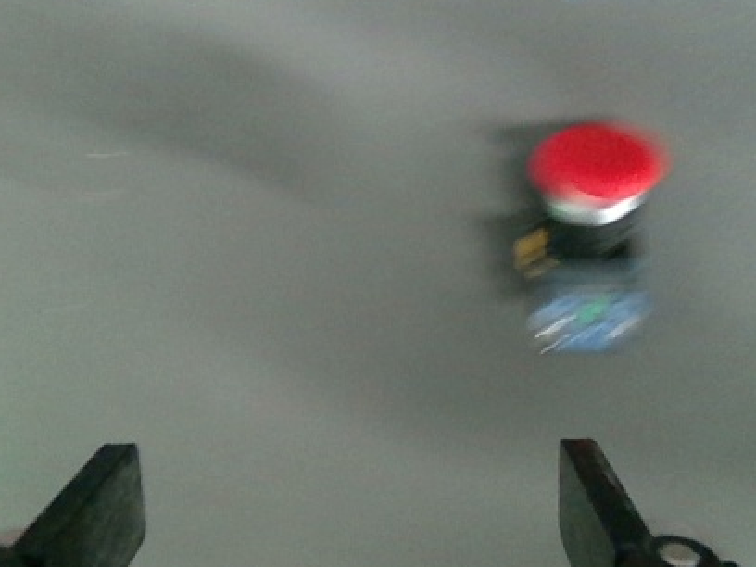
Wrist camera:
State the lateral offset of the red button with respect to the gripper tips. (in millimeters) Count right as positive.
74
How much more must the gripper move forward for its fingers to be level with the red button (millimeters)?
73
